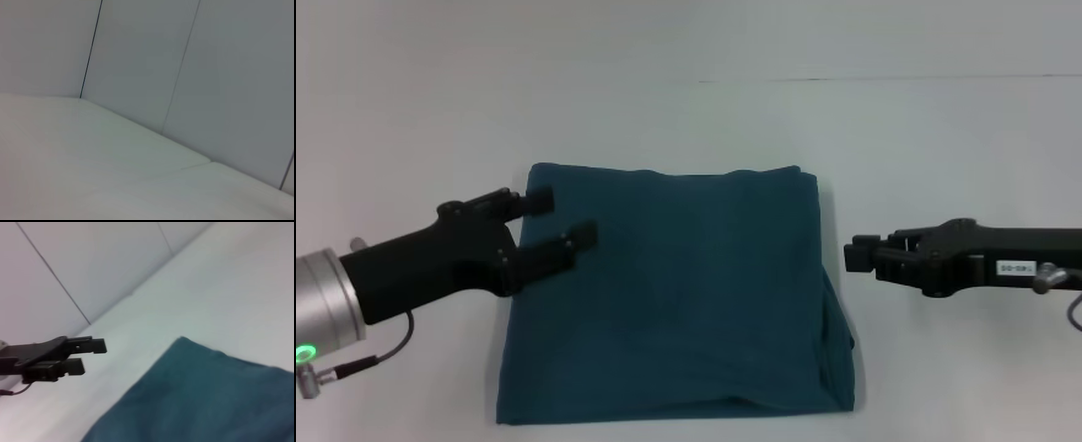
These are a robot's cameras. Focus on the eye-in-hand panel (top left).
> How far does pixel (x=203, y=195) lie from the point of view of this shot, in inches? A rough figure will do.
26 in
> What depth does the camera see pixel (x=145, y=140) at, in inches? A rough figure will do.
37 in
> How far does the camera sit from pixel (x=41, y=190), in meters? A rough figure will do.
0.50 m
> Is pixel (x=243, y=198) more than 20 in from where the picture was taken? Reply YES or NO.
YES
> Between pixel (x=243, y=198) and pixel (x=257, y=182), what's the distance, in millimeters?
157 mm
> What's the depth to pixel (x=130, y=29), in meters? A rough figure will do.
1.11 m
